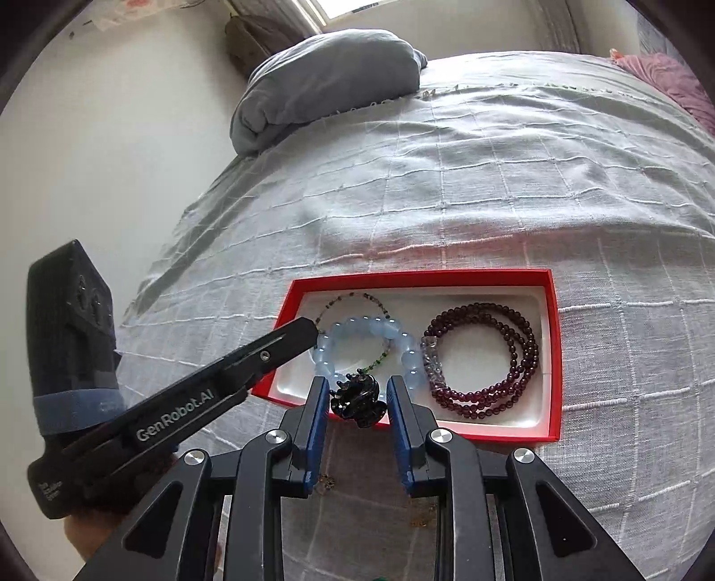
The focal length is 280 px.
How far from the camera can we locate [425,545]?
0.123 metres

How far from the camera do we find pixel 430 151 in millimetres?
322

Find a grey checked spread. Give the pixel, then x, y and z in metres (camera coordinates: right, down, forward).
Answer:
(447, 201), at (0.093, -0.119, 0.263)

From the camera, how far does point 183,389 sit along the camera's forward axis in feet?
0.230

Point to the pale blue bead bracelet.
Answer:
[364, 347]

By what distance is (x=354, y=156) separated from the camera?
1.348 feet

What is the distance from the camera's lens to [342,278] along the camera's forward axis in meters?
0.188

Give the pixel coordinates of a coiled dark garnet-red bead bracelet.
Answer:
(487,358)

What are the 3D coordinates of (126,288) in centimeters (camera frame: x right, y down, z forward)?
(-110.9, -12.3, 96.1)

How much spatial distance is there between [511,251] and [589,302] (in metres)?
0.076

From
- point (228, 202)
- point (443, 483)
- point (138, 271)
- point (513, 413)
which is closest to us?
point (443, 483)

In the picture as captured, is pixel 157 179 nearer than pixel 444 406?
No

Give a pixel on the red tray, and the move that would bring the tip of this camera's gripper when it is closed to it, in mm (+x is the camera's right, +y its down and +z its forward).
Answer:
(554, 349), offset (96, -19, -18)

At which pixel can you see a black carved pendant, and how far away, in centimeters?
[359,399], 11.8 centimeters

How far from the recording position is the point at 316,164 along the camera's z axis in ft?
1.491

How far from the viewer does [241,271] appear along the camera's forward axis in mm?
363

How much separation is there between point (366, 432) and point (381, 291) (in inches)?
3.83

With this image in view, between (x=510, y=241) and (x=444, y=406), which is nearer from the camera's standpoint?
(x=444, y=406)

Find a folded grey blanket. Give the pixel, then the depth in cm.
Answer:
(331, 85), 50.1 cm

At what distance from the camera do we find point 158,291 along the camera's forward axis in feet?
1.614

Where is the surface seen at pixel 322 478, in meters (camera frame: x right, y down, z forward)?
(-0.027, 0.119, 0.173)

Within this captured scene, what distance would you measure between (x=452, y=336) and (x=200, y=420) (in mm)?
132

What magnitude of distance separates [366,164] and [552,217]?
28.8 cm
